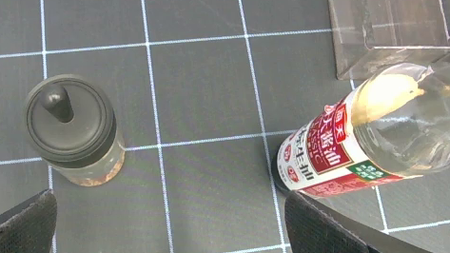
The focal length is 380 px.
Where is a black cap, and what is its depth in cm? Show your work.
Position in the image: (70, 124)
Endpoints: (55, 76), (85, 165)
Size in the image = √((85 − 55)² + (165 − 76)²) = 94 px
Physical size ≈ 6.3 cm
Distance from the camera = focal length × physical size ÷ size in the image = 380 × 6.3 ÷ 94 = 25.5 cm
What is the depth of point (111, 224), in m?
0.340
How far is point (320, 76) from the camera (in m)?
0.388
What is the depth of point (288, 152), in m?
0.311
